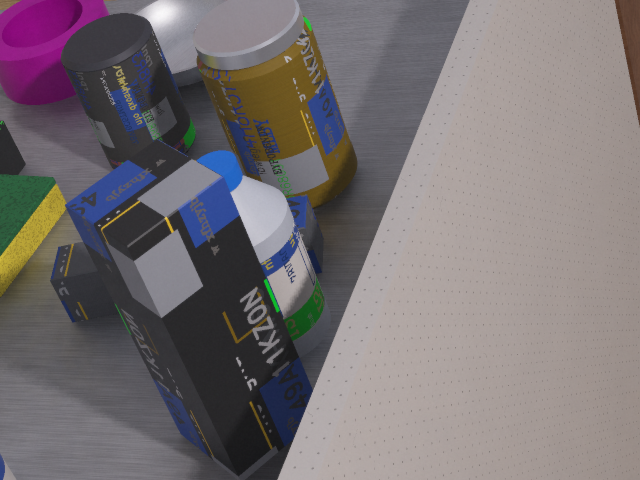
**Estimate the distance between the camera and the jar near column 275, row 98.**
around 1.066 m

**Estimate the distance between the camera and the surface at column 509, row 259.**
around 1.033 m

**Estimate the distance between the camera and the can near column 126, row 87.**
around 1.174 m

